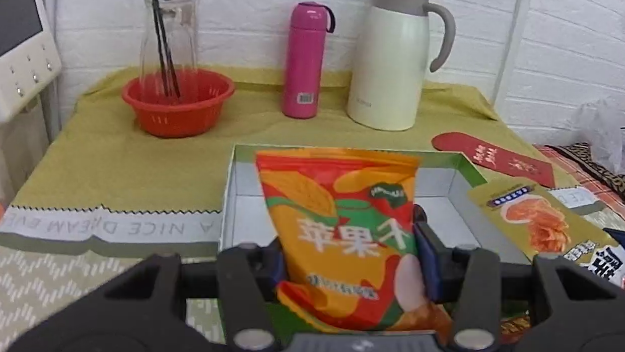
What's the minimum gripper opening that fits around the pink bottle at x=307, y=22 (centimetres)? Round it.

6 cm

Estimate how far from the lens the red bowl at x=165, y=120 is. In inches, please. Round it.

19 in

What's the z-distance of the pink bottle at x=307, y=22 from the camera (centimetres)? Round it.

59 cm

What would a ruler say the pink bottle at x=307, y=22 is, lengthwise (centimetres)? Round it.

20 cm

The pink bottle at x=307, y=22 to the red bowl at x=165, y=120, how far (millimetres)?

274 mm

